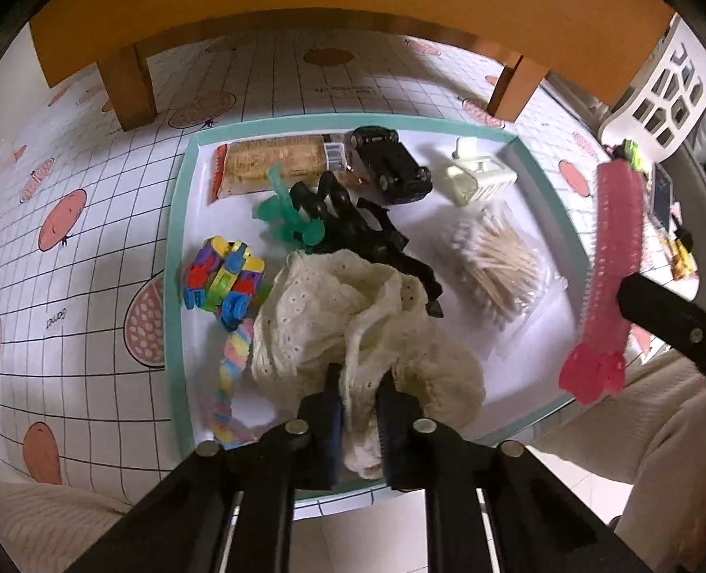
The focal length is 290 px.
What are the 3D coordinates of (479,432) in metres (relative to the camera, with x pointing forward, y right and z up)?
(0.151, 0.080, -0.091)

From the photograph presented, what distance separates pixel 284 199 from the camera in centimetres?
15.9

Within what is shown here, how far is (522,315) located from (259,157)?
20.5 centimetres

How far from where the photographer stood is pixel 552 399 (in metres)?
0.165

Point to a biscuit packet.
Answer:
(272, 161)

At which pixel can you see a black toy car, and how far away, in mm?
(389,163), 187 mm

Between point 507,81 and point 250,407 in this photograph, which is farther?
point 507,81

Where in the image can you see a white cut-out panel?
[671, 89]

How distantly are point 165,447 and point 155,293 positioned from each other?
0.099 m

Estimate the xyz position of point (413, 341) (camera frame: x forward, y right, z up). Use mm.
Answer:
(113, 24, -22)

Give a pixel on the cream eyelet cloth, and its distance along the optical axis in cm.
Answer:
[337,314], 12.1 cm

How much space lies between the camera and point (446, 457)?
0.062m

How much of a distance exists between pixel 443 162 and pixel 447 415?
0.704 ft

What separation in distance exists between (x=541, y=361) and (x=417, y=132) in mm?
218

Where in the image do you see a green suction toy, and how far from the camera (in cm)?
(286, 211), 16.3 cm

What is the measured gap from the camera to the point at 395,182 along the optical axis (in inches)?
7.24

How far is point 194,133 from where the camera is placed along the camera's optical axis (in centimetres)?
21.9

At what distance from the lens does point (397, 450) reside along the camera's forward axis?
71 mm

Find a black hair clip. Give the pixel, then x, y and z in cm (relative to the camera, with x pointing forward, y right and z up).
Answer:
(356, 230), at (16.4, 0.2, 3.2)

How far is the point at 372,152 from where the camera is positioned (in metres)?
0.195

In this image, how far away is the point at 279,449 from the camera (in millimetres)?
66

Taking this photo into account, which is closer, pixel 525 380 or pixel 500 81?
pixel 525 380

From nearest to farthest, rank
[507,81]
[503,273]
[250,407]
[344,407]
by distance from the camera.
[344,407] → [250,407] → [503,273] → [507,81]
